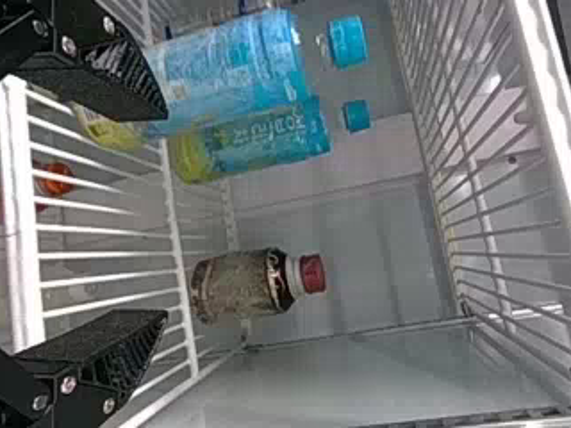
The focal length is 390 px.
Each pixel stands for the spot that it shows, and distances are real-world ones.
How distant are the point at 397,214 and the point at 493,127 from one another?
28.1 cm

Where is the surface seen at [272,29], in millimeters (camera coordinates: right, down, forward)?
(-8, -118, 246)

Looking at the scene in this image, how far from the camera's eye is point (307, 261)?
37.1cm

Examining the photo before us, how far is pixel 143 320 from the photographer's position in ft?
0.526

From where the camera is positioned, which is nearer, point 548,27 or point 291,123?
point 548,27

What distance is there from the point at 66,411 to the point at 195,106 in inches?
7.99

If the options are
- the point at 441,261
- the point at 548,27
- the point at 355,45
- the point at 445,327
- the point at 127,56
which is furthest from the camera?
the point at 441,261

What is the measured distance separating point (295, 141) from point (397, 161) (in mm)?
187

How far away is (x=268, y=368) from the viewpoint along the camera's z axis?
0.404 metres

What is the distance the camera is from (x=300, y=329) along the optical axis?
528 millimetres

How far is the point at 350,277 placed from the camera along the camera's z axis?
52.4 centimetres

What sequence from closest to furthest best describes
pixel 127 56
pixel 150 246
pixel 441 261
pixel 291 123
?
pixel 127 56 < pixel 291 123 < pixel 441 261 < pixel 150 246

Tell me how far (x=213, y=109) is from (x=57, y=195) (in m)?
0.300

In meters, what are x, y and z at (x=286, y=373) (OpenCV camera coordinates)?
(0.001, 0.153, 0.370)

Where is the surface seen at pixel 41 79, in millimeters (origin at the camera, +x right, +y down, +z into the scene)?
(-81, -45, 132)

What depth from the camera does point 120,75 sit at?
0.470 ft

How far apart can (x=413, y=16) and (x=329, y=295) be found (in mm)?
374

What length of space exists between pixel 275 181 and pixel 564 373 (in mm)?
400

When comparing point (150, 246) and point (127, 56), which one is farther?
point (150, 246)

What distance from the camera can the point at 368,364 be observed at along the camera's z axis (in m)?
0.349

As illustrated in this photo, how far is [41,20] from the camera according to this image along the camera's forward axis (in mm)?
112

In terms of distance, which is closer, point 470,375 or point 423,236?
point 470,375

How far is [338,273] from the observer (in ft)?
1.732
